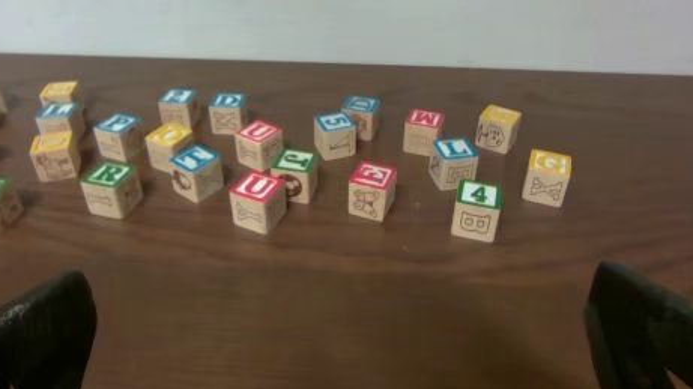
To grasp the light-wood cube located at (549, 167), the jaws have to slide right.
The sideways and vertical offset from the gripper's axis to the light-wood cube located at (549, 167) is 0.165 m to the right and 0.105 m down.
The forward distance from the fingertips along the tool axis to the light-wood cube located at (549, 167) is 0.258 m.
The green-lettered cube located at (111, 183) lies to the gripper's left.
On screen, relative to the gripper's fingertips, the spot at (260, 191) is higher.
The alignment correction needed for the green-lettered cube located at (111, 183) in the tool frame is 0.163 m to the left and 0.109 m down.
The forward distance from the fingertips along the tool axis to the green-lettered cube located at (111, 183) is 0.237 m.
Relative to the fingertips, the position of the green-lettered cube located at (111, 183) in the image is higher.
